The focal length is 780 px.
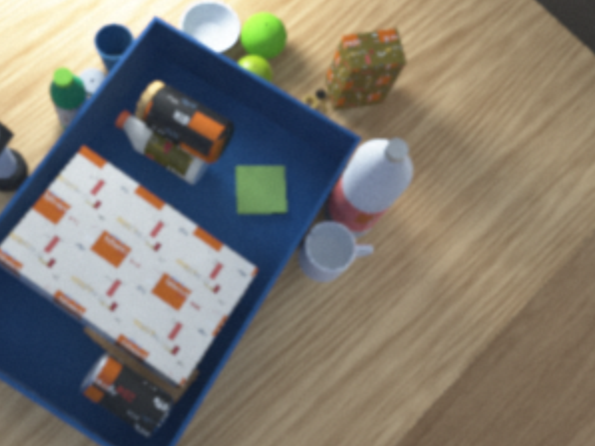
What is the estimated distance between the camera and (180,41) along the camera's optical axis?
50.66 inches

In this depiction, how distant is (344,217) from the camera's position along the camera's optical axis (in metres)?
1.251

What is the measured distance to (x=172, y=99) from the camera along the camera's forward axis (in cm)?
121.4

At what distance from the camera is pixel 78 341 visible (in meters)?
1.226

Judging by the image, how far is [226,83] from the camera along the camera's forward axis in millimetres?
1334

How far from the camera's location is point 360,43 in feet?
4.132

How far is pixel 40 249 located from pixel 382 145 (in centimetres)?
51.1

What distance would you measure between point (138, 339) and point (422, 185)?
0.567m

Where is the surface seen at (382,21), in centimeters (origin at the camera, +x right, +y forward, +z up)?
(16.0, 146.5, 38.2)

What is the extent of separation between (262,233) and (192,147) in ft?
0.653

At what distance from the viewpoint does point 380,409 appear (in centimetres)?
127.0

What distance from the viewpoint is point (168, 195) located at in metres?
1.310

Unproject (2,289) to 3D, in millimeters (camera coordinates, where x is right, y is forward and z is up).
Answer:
(-467, 1229, -104)

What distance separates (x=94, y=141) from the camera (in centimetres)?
131.7

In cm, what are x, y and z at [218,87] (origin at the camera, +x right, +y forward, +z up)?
(-14.0, 136.5, 24.0)
